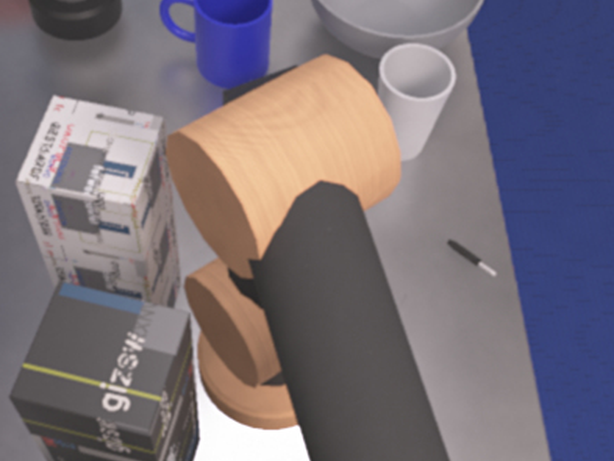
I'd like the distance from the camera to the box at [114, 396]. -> 17.6in, roughly.
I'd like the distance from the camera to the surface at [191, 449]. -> 24.0in, roughly.
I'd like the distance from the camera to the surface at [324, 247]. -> 16.9in, roughly.
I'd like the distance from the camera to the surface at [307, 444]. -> 16.5in, roughly.
